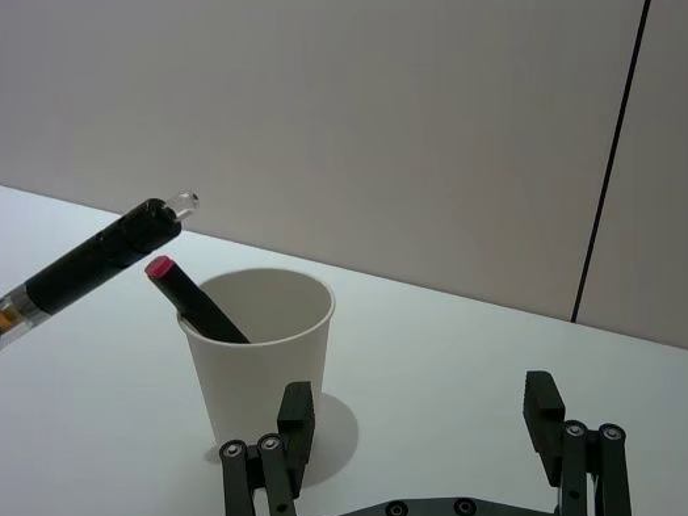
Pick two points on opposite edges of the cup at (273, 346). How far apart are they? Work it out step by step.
Real size: about 7.7 cm
Edges: (196, 371), (328, 330)
Size in pixels = sqrt((328 - 196)^2 + (371 - 330)^2) = 138 px
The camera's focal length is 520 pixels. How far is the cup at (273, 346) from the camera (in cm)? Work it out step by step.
Distance = focal length * real size / size in pixels = 520 * 7.7 / 138 = 29.0 cm
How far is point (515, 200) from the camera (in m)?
0.492
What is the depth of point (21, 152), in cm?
65.7
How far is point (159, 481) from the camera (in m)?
0.326
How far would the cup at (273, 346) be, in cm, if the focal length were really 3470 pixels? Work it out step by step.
Distance = focal length * real size / size in pixels = 3470 * 7.7 / 138 = 193.6 cm
